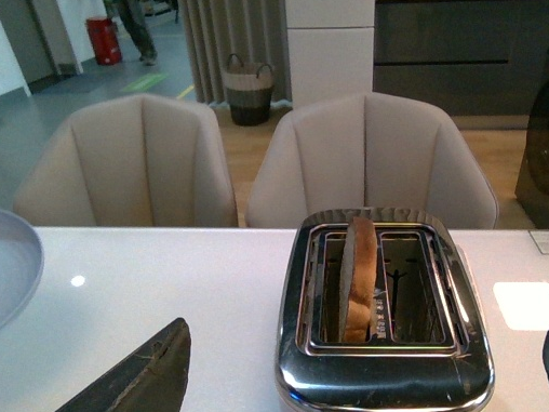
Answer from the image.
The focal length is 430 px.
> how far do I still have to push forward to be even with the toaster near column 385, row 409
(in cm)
9.7 cm in the pointing direction.
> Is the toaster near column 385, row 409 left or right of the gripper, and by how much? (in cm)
2.5 cm right, more or less.
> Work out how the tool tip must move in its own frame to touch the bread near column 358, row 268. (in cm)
Go 1.2 cm right, 11.0 cm down and 19.1 cm forward.
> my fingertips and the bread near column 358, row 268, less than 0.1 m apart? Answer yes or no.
No
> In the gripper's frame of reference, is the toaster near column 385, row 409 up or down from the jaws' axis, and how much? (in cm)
It's 14.9 cm down in the gripper's frame.
